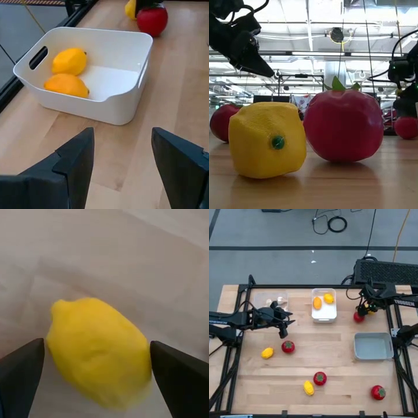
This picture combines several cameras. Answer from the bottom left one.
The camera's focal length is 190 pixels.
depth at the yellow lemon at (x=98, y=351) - 9.5 cm
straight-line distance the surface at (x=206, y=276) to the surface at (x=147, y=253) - 4.8 cm
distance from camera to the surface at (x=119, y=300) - 13.1 cm
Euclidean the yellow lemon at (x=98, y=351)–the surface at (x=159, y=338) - 6.2 cm
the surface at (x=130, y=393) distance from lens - 10.1 cm
